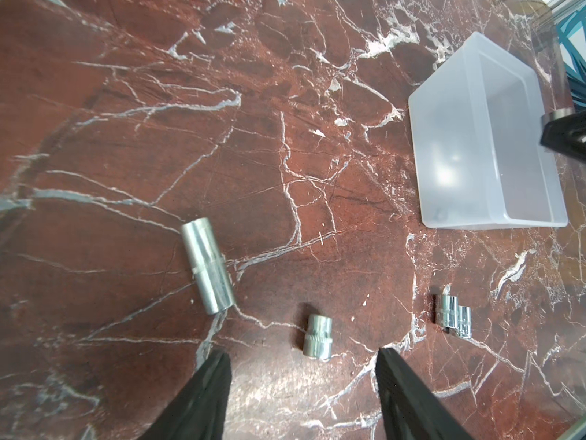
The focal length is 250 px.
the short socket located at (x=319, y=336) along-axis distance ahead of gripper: 4 centimeters
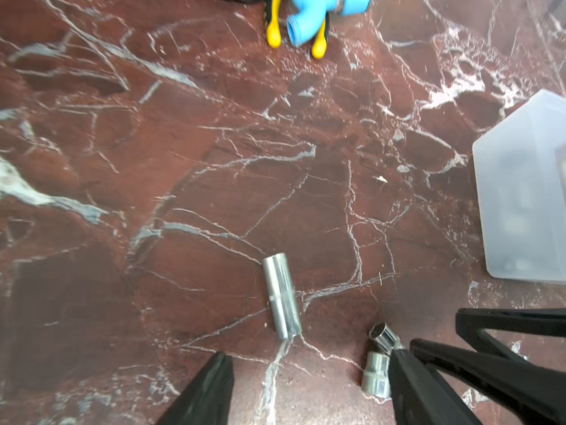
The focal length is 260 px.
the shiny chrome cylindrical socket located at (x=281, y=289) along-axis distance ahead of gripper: 6 centimeters
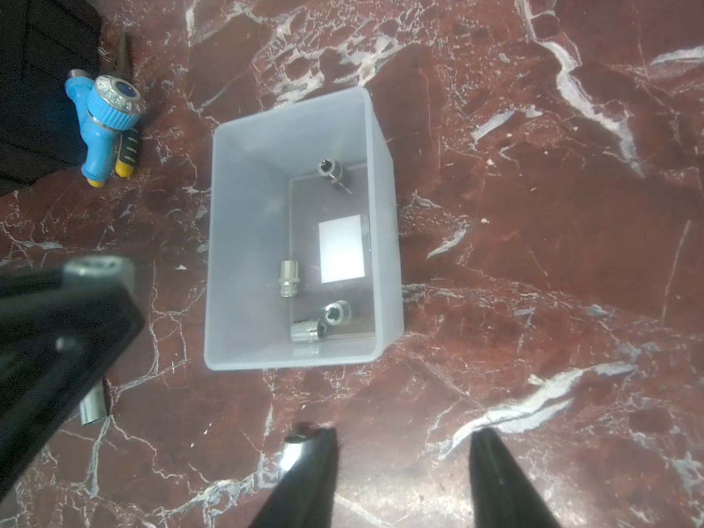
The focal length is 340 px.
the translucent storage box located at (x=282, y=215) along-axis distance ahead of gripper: 20 centimeters
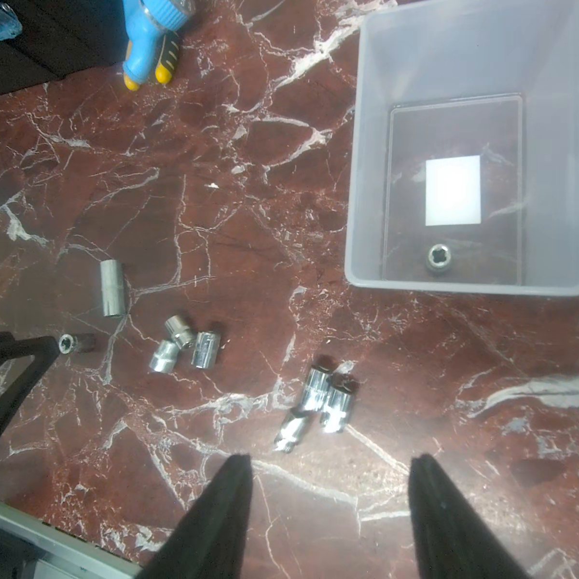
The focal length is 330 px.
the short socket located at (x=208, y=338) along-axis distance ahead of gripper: 15 centimeters
